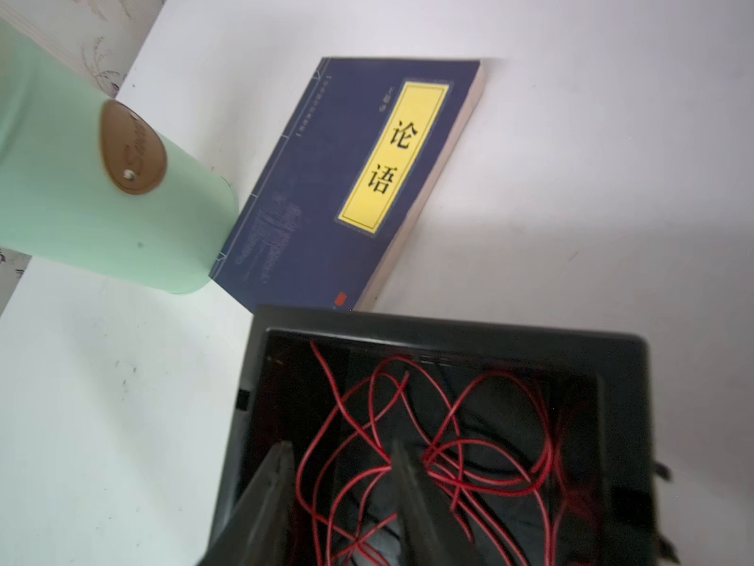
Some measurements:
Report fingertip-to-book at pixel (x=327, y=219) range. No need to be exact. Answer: 142 millimetres
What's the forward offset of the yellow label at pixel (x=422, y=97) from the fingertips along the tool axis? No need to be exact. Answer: 157 millimetres
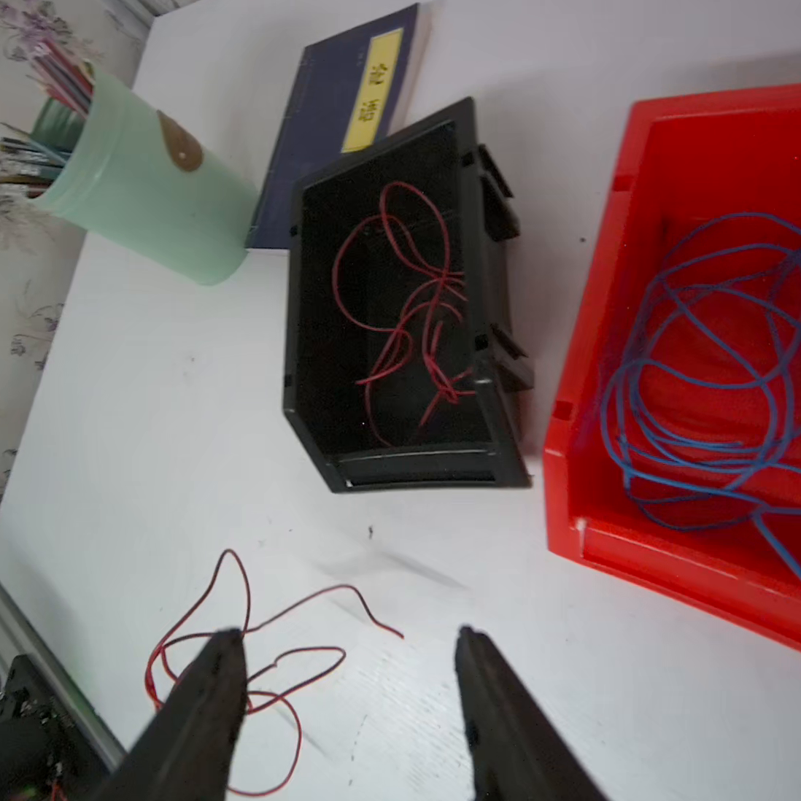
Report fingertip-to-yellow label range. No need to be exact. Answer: 376 millimetres
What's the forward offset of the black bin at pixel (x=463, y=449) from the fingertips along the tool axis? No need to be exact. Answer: 144 millimetres
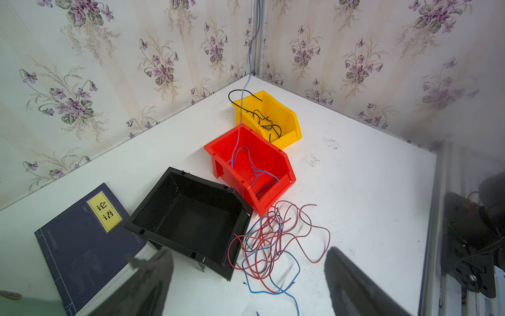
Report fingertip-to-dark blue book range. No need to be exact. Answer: 384 millimetres
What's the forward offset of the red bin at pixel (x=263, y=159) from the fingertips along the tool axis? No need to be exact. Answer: 326 millimetres
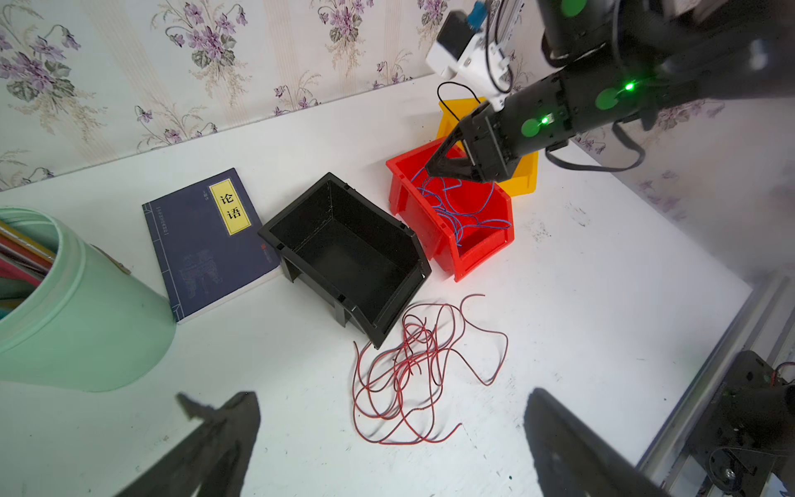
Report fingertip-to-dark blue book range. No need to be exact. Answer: 353 millimetres
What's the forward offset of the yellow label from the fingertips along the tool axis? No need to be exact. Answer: 328 millimetres
